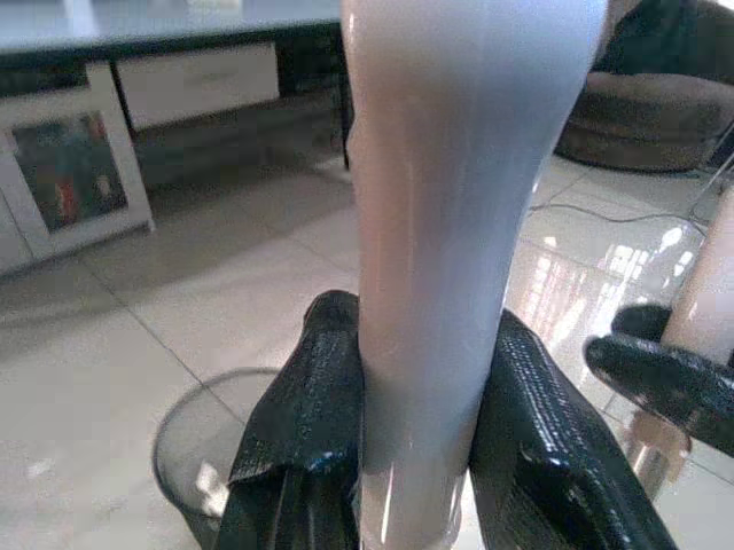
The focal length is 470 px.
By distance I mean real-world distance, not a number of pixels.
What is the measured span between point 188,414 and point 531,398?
2.249ft

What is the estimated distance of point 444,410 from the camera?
7.0 centimetres

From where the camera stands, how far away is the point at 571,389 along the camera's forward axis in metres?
0.068

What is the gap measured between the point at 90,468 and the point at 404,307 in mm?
974

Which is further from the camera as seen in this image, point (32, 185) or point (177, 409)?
point (32, 185)

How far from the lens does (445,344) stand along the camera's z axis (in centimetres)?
6.3

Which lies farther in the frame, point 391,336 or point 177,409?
point 177,409

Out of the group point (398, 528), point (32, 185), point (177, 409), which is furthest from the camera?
point (32, 185)

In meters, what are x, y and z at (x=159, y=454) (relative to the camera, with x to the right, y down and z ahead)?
(-0.274, 0.235, 0.614)

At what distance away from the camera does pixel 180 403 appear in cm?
65.4

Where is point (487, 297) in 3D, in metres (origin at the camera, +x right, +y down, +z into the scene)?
(0.015, 0.003, 0.061)

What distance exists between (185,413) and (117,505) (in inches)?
10.98

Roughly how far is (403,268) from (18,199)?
1.357 meters

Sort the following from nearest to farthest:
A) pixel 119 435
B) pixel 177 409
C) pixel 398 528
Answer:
1. pixel 398 528
2. pixel 177 409
3. pixel 119 435

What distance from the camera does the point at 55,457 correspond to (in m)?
0.840

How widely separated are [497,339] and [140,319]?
1.153 m

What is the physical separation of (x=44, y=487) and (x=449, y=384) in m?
0.997

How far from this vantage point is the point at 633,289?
3.923 ft

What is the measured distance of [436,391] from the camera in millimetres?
67

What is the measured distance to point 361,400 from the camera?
0.065 m

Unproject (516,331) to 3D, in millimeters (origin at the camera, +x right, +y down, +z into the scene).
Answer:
(24, 9, 77)

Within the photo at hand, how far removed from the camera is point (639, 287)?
120.4 cm

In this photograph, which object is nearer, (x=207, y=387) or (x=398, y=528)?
(x=398, y=528)
